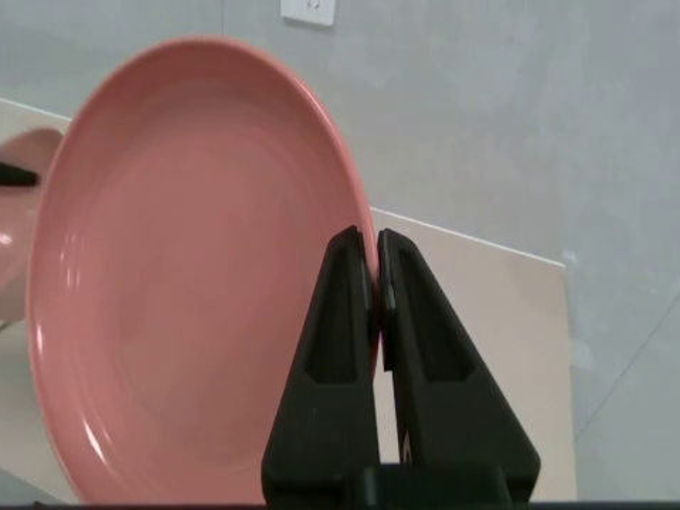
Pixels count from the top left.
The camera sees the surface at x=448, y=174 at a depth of 28.9 inches.
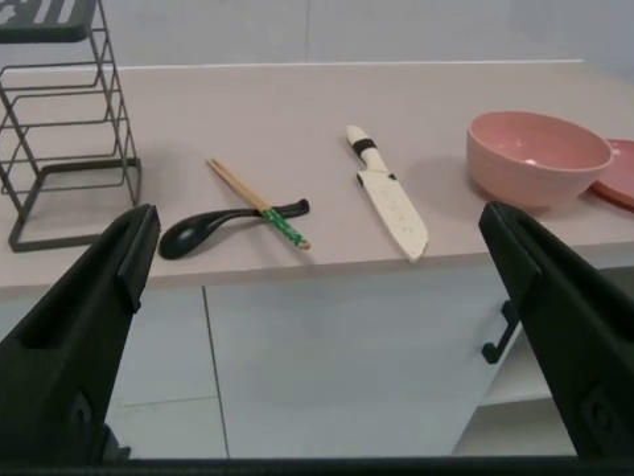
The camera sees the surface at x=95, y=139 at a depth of 23.5 inches.
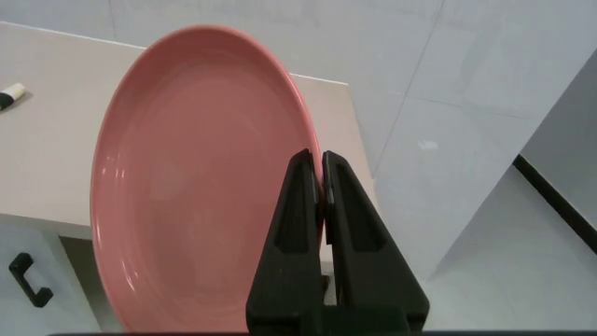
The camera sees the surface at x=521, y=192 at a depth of 64.0 inches.
